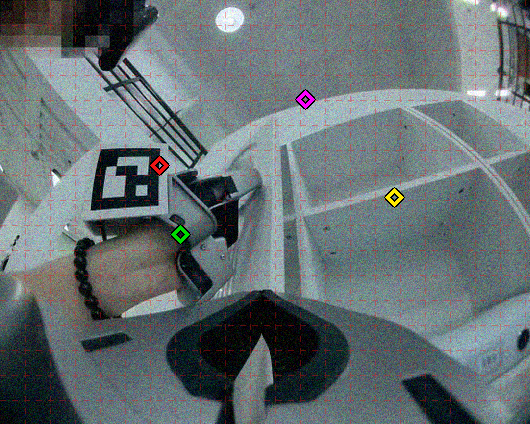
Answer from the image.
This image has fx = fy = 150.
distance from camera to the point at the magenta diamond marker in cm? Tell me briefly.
Roughly 365.6 centimeters from the viewpoint.
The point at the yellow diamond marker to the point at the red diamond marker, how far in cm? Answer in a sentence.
I get 33.1 centimeters.
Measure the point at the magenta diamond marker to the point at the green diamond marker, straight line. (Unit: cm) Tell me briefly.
Around 495.5 centimeters, point to point.
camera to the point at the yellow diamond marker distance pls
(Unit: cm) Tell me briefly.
About 21.6 centimeters.
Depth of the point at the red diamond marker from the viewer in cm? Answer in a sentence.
It's about 10.0 centimeters away.
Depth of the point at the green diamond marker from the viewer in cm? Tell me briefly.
Somewhere near 11.2 centimeters.
